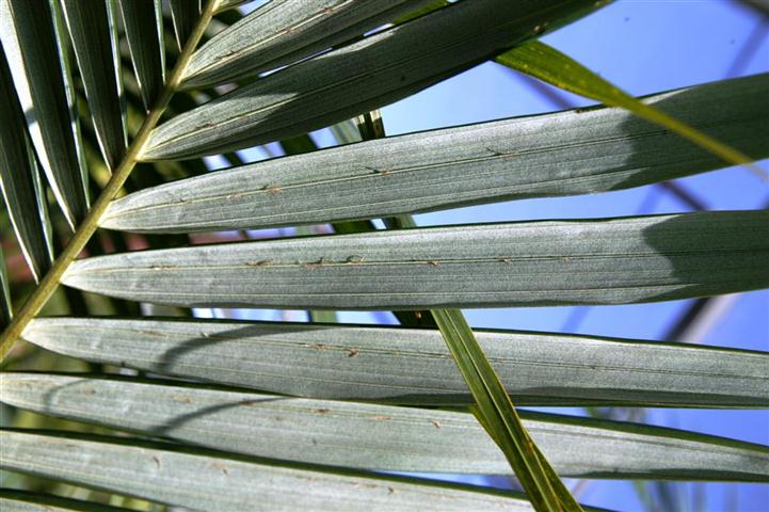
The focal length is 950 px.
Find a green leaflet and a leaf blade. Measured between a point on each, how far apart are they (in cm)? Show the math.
Green leaflet: pixel (414, 361), depth: about 49.6 cm
Leaf blade: pixel (605, 93), depth: about 34.8 cm
Gap in the image plane: about 13.2 cm
Depth gap = 49.6 - 34.8 = 14.8 cm
Distance = sqrt(gap in the image plane^2 + depth gap^2) = sqrt(13.2^2 + 14.8^2) = 19.8 cm
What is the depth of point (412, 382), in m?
0.50
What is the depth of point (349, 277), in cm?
47.5
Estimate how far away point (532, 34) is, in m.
0.40
